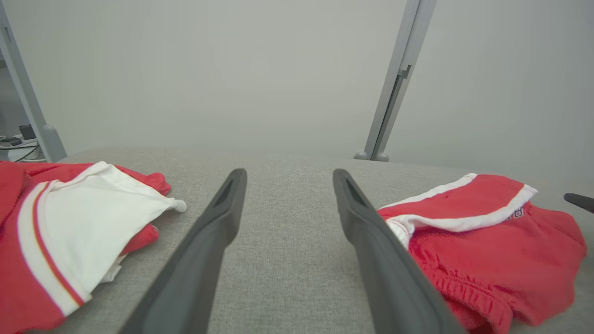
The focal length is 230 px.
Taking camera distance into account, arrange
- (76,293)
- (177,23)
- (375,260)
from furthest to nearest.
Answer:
(177,23) > (76,293) > (375,260)

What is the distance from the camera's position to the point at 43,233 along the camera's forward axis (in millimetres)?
168

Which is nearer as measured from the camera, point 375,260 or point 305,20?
point 375,260

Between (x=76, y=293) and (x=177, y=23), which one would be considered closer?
(x=76, y=293)

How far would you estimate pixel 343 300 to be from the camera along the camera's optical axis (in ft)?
0.577

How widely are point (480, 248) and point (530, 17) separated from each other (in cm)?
68.0

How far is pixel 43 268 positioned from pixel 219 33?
542 mm

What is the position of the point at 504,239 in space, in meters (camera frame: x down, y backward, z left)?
(0.074, -0.211, -0.201)

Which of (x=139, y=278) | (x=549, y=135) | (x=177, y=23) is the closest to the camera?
(x=139, y=278)

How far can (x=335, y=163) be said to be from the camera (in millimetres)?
374

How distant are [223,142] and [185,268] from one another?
0.652 m

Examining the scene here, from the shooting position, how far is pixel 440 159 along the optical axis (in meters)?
0.713

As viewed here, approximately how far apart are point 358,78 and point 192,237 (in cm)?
60.7

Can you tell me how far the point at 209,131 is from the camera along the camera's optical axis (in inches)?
25.96

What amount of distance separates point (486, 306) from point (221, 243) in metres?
0.166

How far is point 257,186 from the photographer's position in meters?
0.293

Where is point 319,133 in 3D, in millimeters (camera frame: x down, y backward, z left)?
(-85, -667, -68)

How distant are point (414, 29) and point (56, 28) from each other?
2.860 ft

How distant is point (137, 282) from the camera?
173 mm

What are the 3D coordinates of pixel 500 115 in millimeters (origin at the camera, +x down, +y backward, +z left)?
(-141, -638, -596)

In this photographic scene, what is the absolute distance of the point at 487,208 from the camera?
253 millimetres

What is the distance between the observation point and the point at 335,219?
0.824ft

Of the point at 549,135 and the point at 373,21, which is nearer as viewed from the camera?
the point at 373,21
